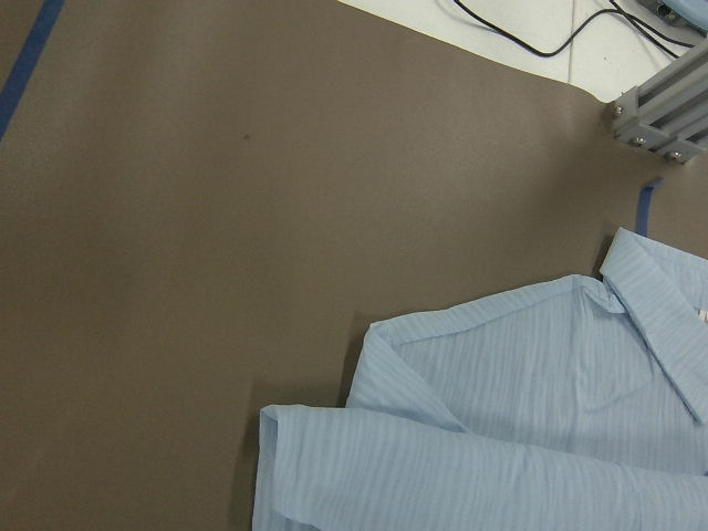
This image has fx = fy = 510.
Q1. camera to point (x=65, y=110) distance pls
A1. 270 millimeters

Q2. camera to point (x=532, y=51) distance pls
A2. 518 millimeters

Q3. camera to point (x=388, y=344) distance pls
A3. 288 millimeters

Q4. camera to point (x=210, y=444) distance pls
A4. 249 millimeters

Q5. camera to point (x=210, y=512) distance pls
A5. 242 millimeters

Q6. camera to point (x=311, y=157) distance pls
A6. 304 millimeters

